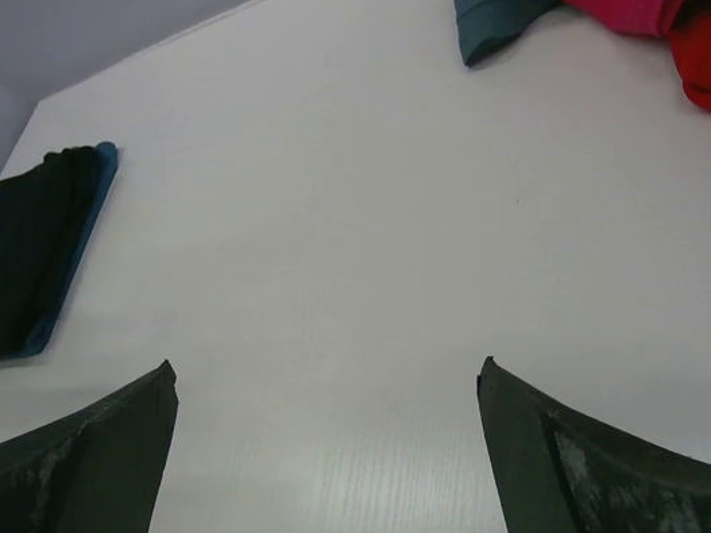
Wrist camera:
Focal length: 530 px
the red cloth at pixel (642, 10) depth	30 cm
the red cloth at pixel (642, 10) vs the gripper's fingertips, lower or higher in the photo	higher
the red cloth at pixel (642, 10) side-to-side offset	right: 18 cm
